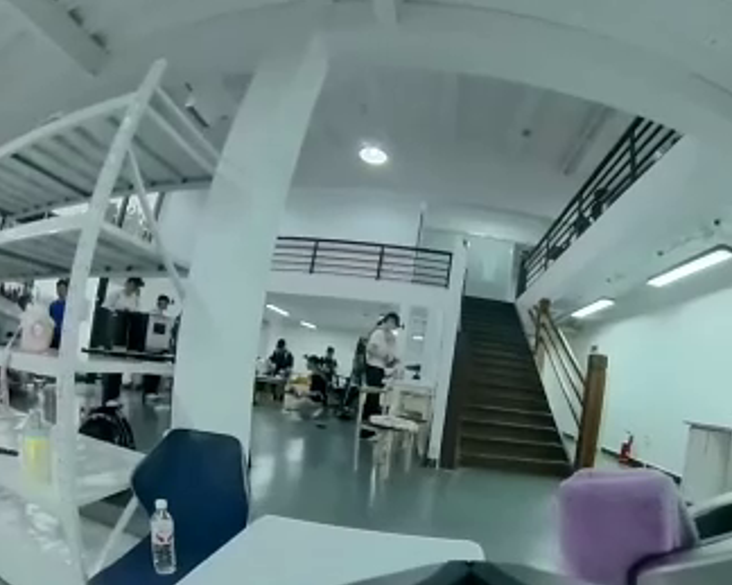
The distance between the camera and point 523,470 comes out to 2.54 m.
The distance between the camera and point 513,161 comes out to 5.50 m.
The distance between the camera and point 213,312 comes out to 1.30 m.
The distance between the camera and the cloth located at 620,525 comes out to 0.10 m.
